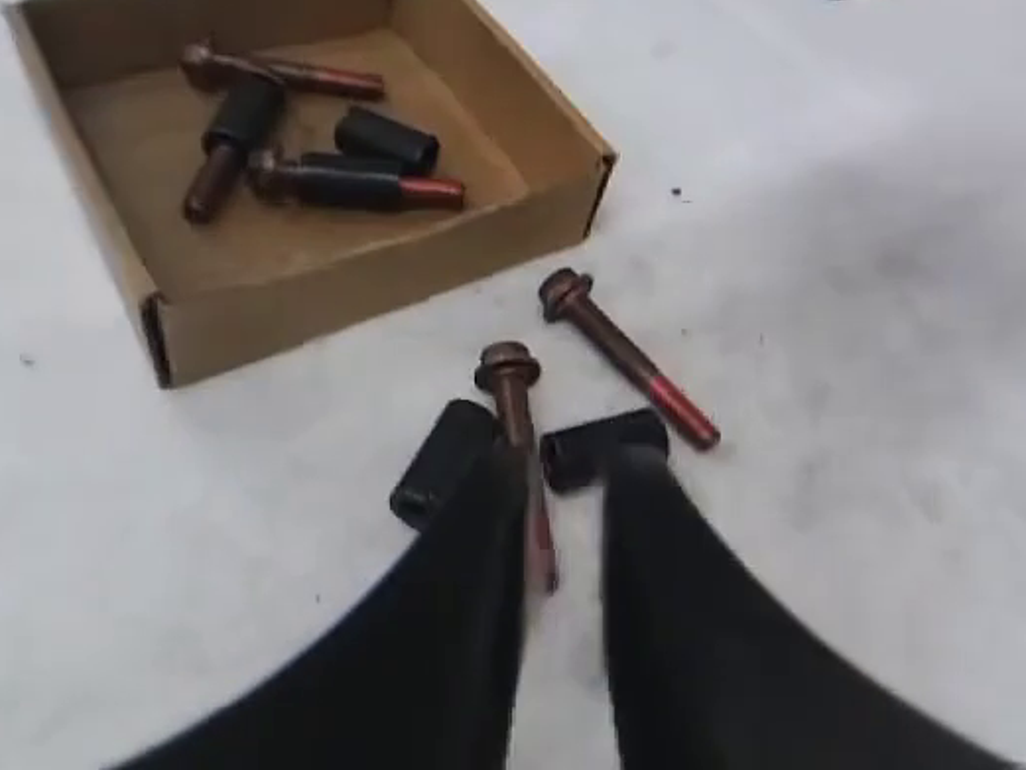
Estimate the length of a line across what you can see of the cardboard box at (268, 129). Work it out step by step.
True span ≈ 15.8 cm
Edges: (82, 199), (511, 40)
Span in pixels = √((511 - 82)² + (199 - 40)²) = 458 px
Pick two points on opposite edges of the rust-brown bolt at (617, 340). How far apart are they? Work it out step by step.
True span ≈ 6.9 cm
Edges: (546, 279), (712, 421)
Span in pixels = √((712 - 546)² + (421 - 279)²) = 218 px
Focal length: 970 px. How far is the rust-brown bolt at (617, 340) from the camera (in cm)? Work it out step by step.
Depth = focal length × true span / span in pixels = 970 × 6.9 / 218 = 30.7 cm
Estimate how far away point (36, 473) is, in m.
0.254
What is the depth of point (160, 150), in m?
0.346
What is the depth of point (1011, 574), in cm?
27.7
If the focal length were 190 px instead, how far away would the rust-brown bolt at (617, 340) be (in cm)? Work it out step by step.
Depth = focal length × true span / span in pixels = 190 × 6.9 / 218 = 6.0 cm
